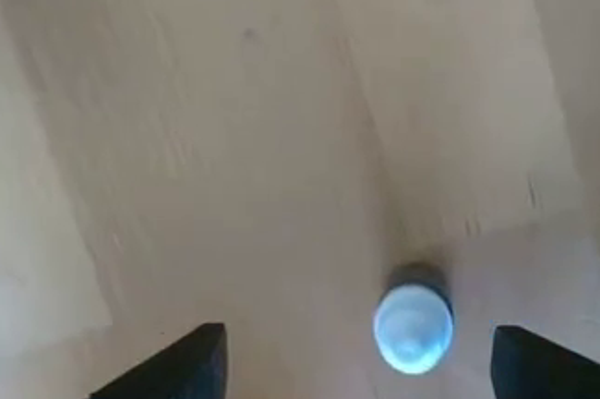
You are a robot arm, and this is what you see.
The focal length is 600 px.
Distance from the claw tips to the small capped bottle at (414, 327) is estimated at 2.6 cm.
